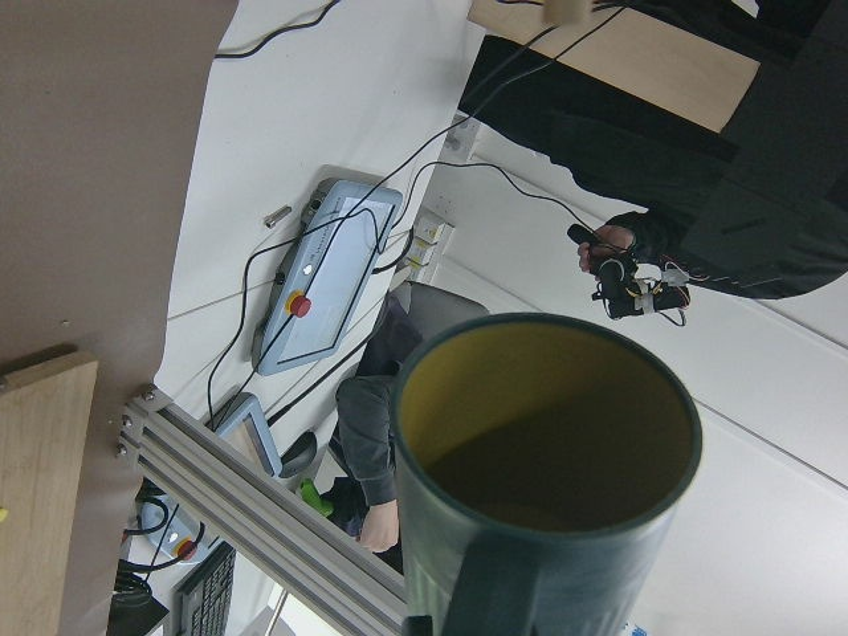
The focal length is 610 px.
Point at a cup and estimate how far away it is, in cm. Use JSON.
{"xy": [549, 436], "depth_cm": 19.5}
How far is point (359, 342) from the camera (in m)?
1.234
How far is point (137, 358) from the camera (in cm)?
48.8
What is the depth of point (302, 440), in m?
1.247
